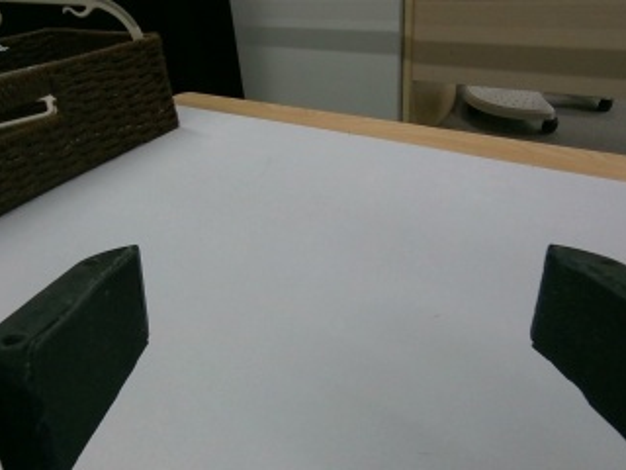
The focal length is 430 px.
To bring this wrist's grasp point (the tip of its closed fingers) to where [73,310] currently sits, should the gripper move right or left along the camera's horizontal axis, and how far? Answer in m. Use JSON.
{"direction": "left", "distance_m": 0.044}

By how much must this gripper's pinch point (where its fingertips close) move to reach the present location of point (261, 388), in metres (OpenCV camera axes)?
(-0.035, 0.081, 0.128)

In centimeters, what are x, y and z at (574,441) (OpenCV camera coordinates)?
(12.3, 9.7, 20.3)

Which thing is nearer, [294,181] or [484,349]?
[484,349]

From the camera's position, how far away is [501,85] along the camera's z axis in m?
1.36

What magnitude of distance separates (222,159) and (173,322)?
24.3 cm

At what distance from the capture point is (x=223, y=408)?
0.762ft

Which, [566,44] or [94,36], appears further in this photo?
[566,44]

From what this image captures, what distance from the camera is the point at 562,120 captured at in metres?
1.80

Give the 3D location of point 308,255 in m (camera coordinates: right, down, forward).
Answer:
(-0.004, 0.016, 0.332)

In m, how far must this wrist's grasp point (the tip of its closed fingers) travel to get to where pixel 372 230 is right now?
0.24

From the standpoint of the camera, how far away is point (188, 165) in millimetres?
479

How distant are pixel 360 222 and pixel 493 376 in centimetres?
16.5

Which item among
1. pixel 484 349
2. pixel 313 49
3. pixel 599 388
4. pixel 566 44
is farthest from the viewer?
pixel 313 49

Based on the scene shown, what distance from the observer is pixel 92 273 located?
77 millimetres

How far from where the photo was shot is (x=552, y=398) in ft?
0.72

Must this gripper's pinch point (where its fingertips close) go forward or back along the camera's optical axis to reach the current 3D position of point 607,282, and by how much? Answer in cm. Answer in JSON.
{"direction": "back", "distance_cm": 3.4}

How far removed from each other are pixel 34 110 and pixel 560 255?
1.709ft

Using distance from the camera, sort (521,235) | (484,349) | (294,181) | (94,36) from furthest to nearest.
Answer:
1. (94,36)
2. (294,181)
3. (521,235)
4. (484,349)

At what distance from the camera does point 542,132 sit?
5.695ft

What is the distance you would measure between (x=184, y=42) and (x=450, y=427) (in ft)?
5.08

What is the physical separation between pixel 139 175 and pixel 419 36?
1.23 metres

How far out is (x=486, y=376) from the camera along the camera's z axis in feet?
0.77

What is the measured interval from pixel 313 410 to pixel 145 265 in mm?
191

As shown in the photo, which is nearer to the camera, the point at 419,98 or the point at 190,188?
the point at 190,188

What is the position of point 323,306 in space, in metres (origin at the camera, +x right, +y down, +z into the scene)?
(0.007, 0.048, 0.286)

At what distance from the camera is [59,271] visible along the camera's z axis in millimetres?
346
